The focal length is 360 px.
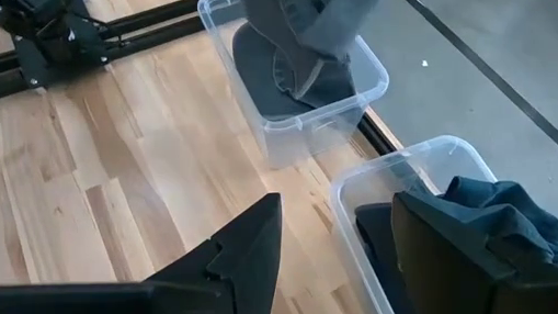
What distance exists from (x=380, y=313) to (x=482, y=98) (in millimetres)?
1743

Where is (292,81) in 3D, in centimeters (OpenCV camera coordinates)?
(2.2, -12.0, 56.3)

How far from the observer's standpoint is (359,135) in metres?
0.582

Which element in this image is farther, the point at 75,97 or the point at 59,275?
the point at 75,97

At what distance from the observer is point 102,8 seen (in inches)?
27.58

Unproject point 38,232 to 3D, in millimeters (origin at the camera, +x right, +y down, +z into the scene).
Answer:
(-316, 99, 499)

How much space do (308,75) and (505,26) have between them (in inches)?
82.98

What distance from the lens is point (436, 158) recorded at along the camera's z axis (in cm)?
41.3

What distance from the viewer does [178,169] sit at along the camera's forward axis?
0.547 m

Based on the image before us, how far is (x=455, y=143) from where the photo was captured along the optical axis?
0.400 metres

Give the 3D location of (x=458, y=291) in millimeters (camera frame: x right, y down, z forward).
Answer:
(35, 26, 67)

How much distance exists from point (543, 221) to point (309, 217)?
286 mm

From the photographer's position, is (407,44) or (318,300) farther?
(407,44)

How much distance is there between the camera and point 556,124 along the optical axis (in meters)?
1.627

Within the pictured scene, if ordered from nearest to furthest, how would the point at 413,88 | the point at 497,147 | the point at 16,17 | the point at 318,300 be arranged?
the point at 318,300 < the point at 16,17 < the point at 497,147 < the point at 413,88

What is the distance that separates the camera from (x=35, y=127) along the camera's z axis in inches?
22.69

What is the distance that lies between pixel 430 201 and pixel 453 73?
1761mm

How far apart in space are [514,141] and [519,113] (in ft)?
0.601

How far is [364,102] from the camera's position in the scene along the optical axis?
434mm

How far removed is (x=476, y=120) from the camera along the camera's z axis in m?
1.646

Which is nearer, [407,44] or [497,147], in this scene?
[497,147]

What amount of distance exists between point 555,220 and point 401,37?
71.43 inches

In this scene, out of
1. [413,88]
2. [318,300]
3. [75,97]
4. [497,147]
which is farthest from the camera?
[413,88]
